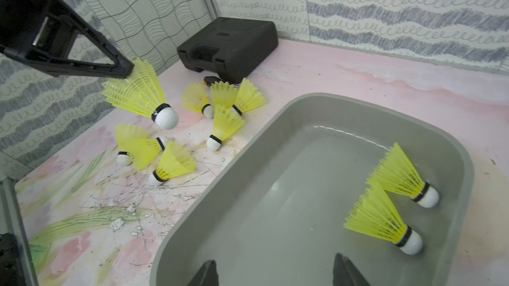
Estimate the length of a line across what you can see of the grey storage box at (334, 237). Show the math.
Physical size ≈ 26.9 cm
Edge pixels: (202, 193), (448, 276)
Apparent size = √((448 − 202)² + (276 − 193)²) = 260 px
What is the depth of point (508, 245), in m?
0.236
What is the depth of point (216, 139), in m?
0.408
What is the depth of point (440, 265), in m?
0.188
